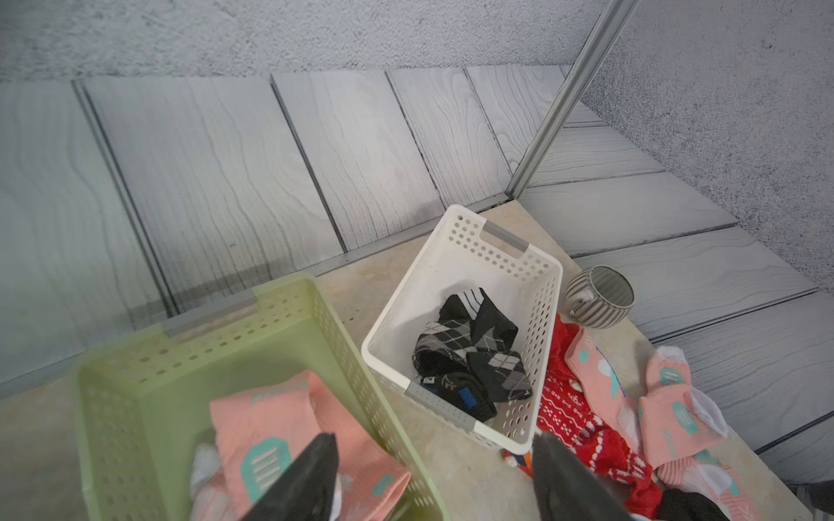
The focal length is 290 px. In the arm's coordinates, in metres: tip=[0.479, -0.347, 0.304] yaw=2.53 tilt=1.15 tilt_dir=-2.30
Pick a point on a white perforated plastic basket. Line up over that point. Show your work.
White perforated plastic basket: at (473, 254)
Spot straight below the gripper: (360, 493)
Gap right in the picture ≈ 0.148 m
Gap up in the picture ≈ 0.319 m
Picture right, in the arm's axes = (cos(yaw), sin(yaw)) = (cos(2.53), sin(2.53)) = (-0.819, 0.574)
Picture up, in the arm's axes = (-sin(yaw), cos(yaw)) = (-0.574, -0.819)
Move = gap right × picture right + gap up × picture up = 0.148 × (-0.819, 0.574) + 0.319 × (-0.574, -0.819) = (-0.304, -0.176) m
Target = tip + move = (0.479, -0.347) + (-0.304, -0.176) = (0.175, -0.523) m
Length of the move = √((-0.304)² + (-0.176)²) = 0.351 m
Lined up to begin with (within 0.02 m)? 0.351 ≥ 0.02, so no
